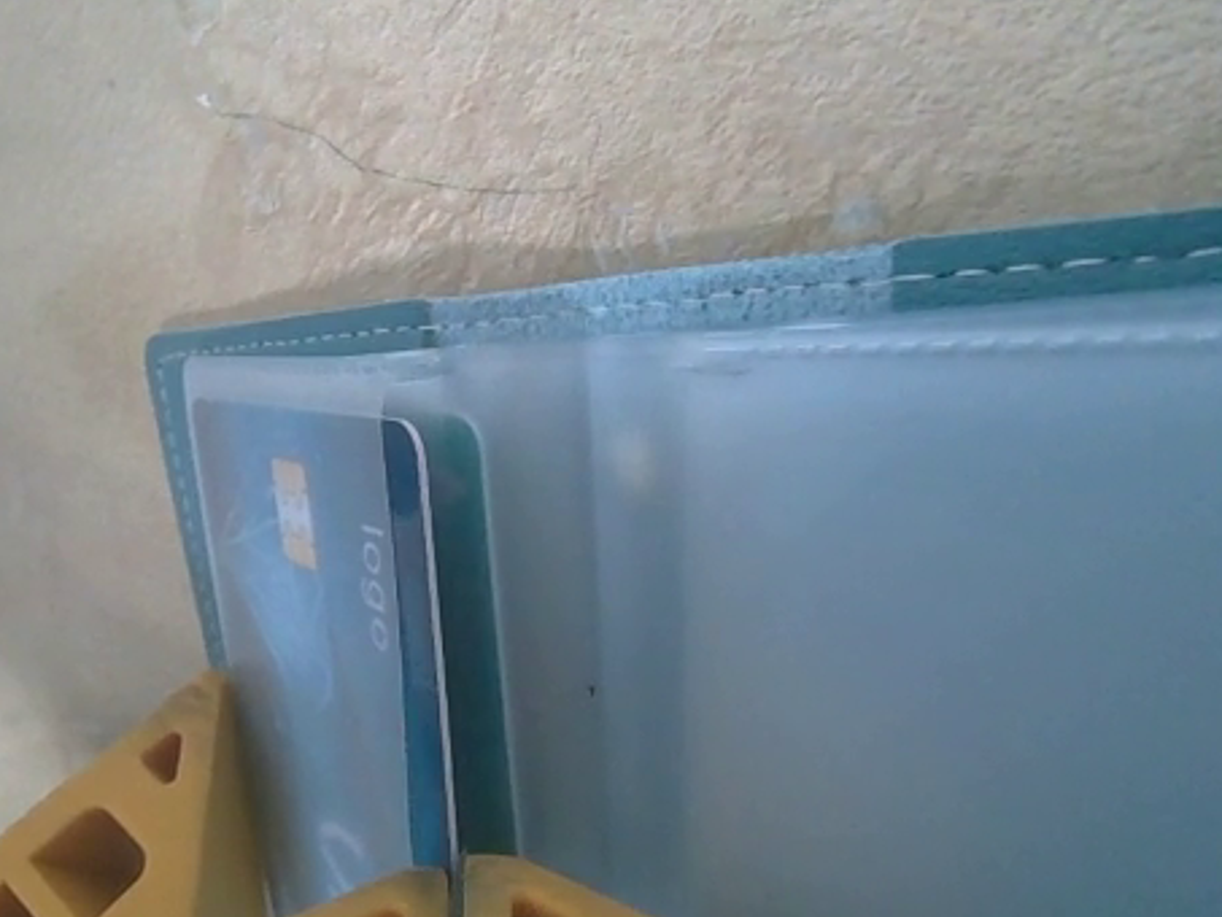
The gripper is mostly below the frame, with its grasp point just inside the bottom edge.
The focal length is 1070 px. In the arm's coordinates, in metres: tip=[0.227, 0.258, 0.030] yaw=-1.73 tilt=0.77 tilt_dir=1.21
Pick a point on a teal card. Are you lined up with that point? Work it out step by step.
Teal card: at (468, 618)
Where the gripper would land if lowered straight down: (586, 829)
Offset right in the picture ≈ -0.011 m
Offset up in the picture ≈ 0.020 m
Picture right, in the arm's axes = (cos(yaw), sin(yaw)) = (cos(-1.73), sin(-1.73)) = (-0.159, -0.987)
Picture up, in the arm's axes = (-sin(yaw), cos(yaw)) = (0.987, -0.159)
Move = offset right × picture right + offset up × picture up = -0.011 × (-0.159, -0.987) + 0.020 × (0.987, -0.159) = (0.021, 0.008) m
Target = tip + move = (0.227, 0.258) + (0.021, 0.008) = (0.248, 0.266) m
Distance to move = √(0.021² + 0.008²) = 0.022 m
Lined up (within 0.02 m)? 0.022 ≥ 0.02, so no
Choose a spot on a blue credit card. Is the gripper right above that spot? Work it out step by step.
Blue credit card: at (322, 699)
Where the gripper would land if lowered straight down: (586, 829)
Offset right in the picture ≈ -0.034 m
Offset up in the picture ≈ 0.005 m
Picture right, in the arm's axes = (cos(yaw), sin(yaw)) = (cos(-1.73), sin(-1.73)) = (-0.159, -0.987)
Picture up, in the arm's axes = (-sin(yaw), cos(yaw)) = (0.987, -0.159)
Move = offset right × picture right + offset up × picture up = -0.034 × (-0.159, -0.987) + 0.005 × (0.987, -0.159) = (0.010, 0.033) m
Target = tip + move = (0.227, 0.258) + (0.010, 0.033) = (0.237, 0.291) m
Distance to move = √(0.010² + 0.033²) = 0.034 m
Lined up (within 0.02 m)? 0.034 ≥ 0.02, so no
